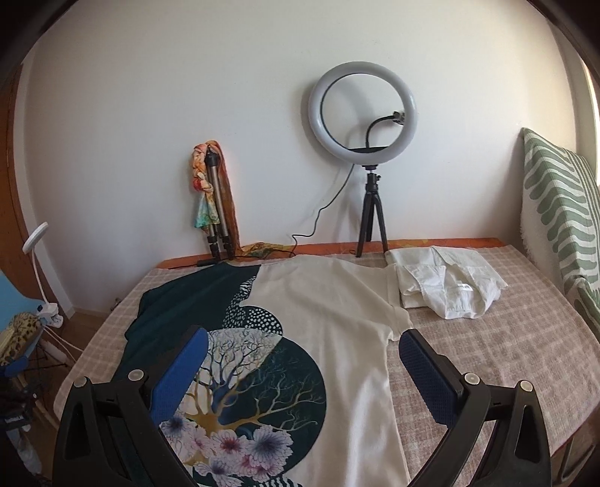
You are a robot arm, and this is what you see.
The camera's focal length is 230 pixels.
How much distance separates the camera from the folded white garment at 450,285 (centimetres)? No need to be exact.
37 cm, roughly.
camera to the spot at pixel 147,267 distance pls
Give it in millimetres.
I'd say 768 mm.
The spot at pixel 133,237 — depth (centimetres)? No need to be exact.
Its depth is about 70 cm.
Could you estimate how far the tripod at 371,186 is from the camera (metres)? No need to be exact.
I'd say 0.51 m.
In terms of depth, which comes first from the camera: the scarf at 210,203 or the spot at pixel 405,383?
The spot at pixel 405,383, by the look of it.
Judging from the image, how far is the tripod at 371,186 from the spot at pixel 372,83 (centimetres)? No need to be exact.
28 cm or so.
